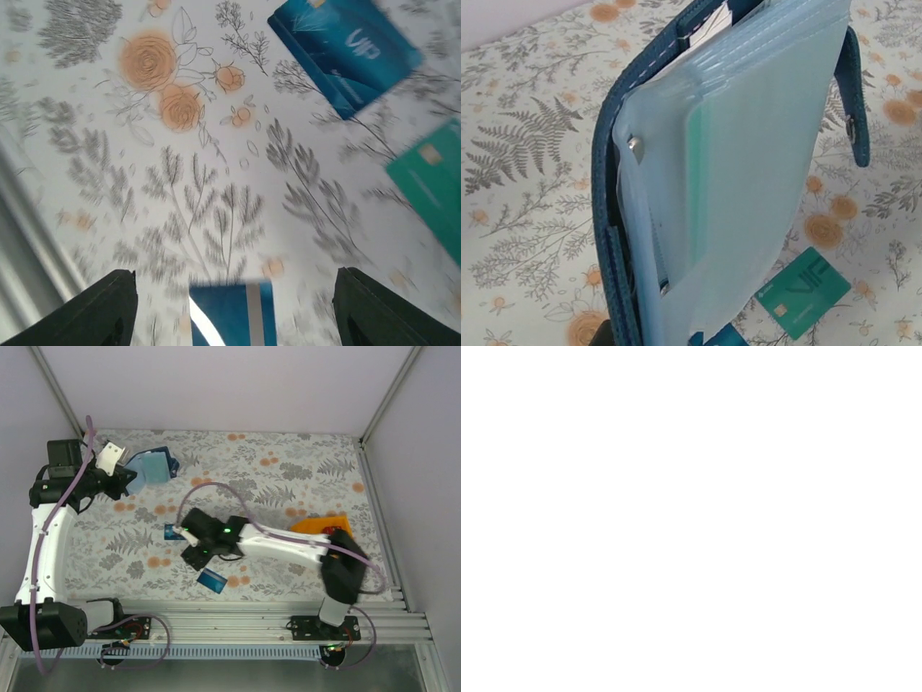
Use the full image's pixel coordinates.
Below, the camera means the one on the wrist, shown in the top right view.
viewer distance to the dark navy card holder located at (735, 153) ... 9 cm
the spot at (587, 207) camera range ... 42 cm
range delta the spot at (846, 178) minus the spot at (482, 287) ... 14 cm
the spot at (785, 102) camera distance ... 10 cm
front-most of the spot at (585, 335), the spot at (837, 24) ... the spot at (837, 24)
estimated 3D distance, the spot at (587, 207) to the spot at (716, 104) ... 37 cm
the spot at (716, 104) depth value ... 8 cm
